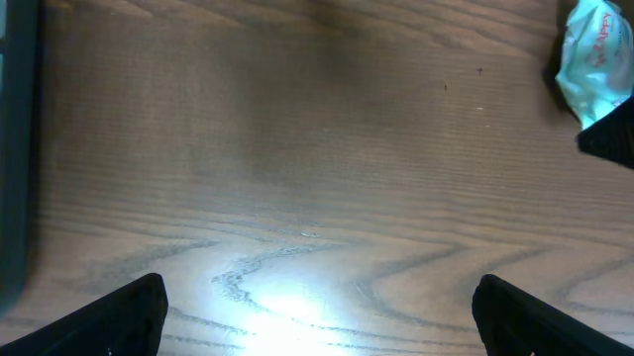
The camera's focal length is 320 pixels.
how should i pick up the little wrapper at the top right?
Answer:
gently, without crushing it
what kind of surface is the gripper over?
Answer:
brown wood with visible grain
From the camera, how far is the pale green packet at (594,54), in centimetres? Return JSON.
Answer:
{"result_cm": 28.2}
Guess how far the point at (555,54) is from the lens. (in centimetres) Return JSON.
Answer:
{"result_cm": 30.8}
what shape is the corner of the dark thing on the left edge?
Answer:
rounded
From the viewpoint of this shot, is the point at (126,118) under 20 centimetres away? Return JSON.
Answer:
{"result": false}
